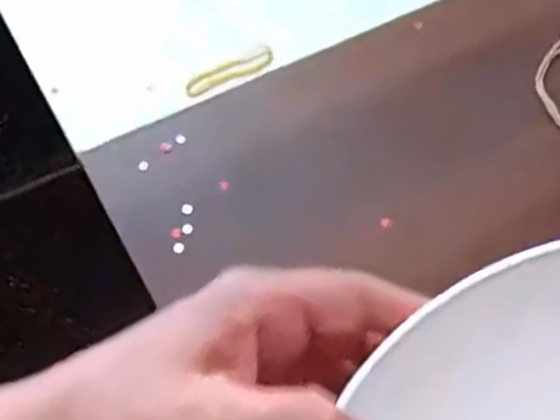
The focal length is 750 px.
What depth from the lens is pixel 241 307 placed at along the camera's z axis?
0.223 m

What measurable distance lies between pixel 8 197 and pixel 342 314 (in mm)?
202

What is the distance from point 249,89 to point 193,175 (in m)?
0.062

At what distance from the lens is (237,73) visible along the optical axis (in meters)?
0.423

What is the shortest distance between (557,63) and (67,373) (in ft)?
1.107

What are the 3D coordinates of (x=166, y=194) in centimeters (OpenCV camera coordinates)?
(-5.8, -0.8, 38.5)

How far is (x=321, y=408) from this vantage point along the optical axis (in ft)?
0.643

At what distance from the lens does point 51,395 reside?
0.215 m

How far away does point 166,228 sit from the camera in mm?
375

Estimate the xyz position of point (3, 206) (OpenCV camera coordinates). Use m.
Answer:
(-0.132, -0.002, 0.365)

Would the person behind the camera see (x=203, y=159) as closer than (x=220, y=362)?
No

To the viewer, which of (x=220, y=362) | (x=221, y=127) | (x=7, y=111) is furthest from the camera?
(x=221, y=127)

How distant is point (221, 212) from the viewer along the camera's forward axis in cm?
38.2

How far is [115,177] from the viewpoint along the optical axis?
1.273ft

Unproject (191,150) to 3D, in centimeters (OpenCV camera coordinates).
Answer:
(-4.7, -3.2, 40.1)

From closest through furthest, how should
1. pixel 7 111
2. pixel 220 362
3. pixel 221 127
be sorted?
pixel 220 362 < pixel 7 111 < pixel 221 127

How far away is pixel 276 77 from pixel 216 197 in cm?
8.3

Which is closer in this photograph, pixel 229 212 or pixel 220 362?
pixel 220 362

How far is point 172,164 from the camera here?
1.296 ft

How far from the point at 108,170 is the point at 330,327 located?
0.639 feet

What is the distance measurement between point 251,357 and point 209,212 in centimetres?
17.0

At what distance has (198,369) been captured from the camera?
0.211 m
